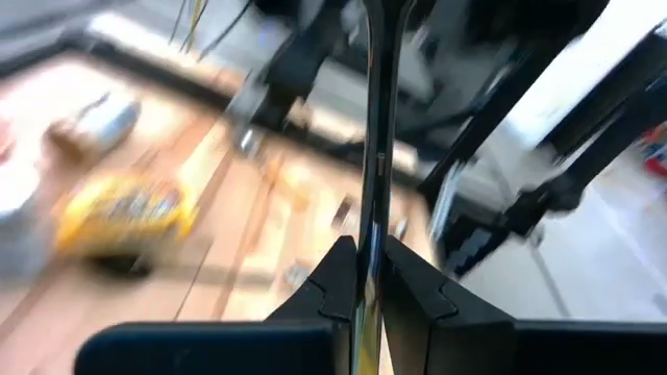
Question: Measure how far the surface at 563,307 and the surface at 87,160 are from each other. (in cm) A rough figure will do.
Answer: ~268 centimeters

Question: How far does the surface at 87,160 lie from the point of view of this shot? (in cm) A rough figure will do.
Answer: ~42 centimeters

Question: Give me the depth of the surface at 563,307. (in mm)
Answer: ~2213 millimeters

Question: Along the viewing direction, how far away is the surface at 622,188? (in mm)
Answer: ~4548 millimeters

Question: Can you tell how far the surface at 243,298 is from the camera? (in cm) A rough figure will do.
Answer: ~40 centimeters

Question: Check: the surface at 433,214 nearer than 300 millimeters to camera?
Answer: no

